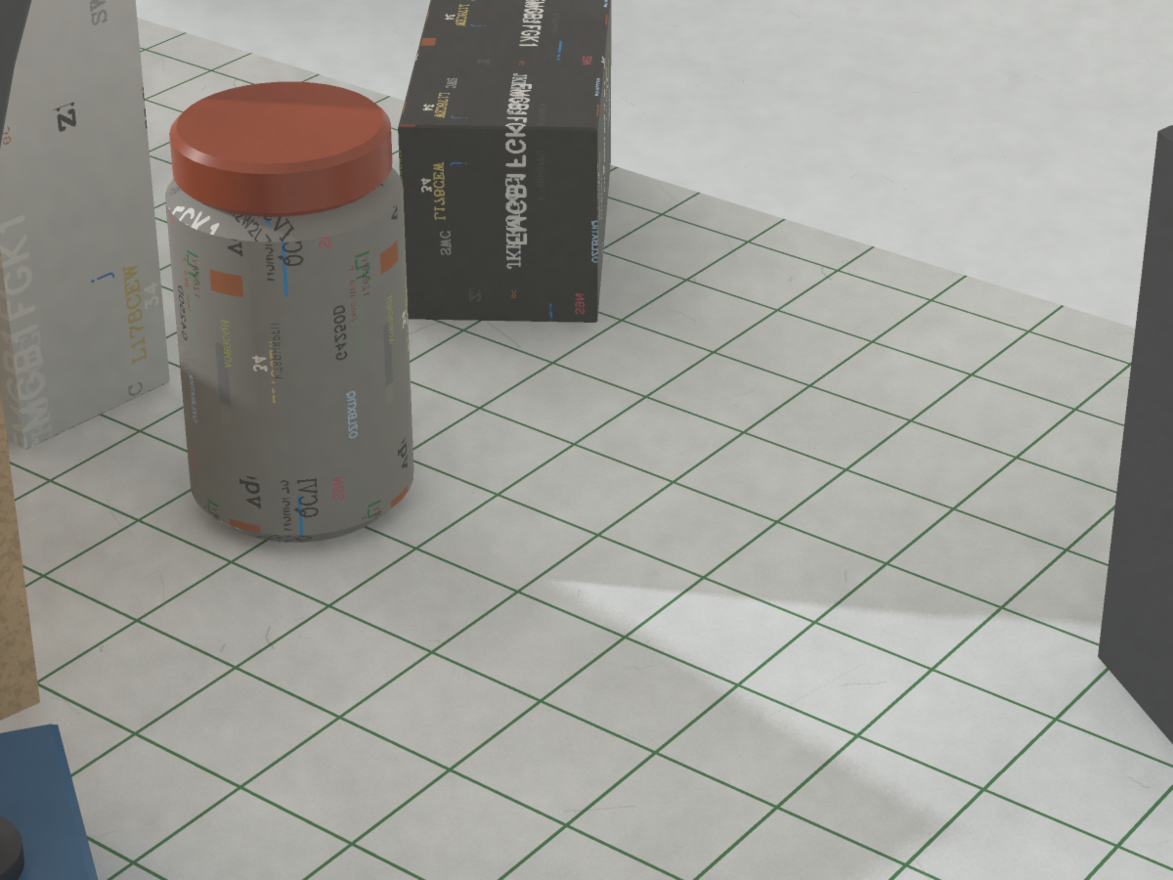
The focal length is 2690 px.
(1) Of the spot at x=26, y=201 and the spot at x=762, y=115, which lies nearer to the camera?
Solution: the spot at x=26, y=201
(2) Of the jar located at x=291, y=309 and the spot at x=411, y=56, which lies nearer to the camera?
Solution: the jar located at x=291, y=309
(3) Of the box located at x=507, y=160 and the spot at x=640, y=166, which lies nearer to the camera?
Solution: the box located at x=507, y=160
